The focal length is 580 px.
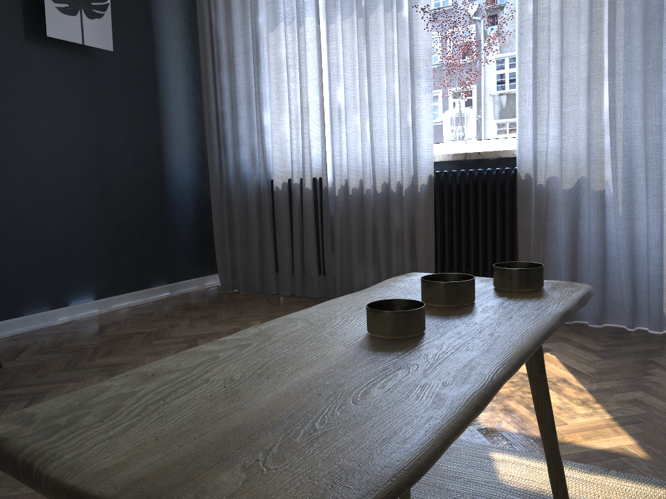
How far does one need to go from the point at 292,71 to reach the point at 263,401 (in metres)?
3.25

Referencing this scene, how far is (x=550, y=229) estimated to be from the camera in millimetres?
2765

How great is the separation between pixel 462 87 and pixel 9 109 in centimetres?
235

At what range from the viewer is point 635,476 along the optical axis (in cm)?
134

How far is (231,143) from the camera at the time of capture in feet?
12.3

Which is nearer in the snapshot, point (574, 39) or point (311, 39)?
point (574, 39)

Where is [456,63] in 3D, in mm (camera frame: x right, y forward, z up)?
(677, 3169, 1075)

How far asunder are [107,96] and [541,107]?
2443mm

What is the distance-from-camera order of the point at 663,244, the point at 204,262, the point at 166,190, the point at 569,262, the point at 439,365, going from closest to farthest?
1. the point at 439,365
2. the point at 663,244
3. the point at 569,262
4. the point at 166,190
5. the point at 204,262

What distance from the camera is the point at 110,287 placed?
3.49m

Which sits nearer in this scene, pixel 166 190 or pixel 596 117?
pixel 596 117

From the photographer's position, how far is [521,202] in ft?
9.25

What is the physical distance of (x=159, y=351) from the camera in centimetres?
255

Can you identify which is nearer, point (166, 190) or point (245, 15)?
point (245, 15)

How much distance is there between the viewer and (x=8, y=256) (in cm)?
297

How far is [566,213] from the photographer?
2669 mm

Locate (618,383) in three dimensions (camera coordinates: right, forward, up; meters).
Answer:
(0.96, 1.94, -0.42)

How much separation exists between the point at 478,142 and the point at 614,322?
1.22 metres

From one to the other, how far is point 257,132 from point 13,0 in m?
1.44

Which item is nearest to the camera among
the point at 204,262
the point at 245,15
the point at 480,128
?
the point at 480,128

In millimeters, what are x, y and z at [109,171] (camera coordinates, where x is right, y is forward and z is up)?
(-1340, 3459, 525)

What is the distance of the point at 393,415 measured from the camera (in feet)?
1.32

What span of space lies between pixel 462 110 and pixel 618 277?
1158 millimetres
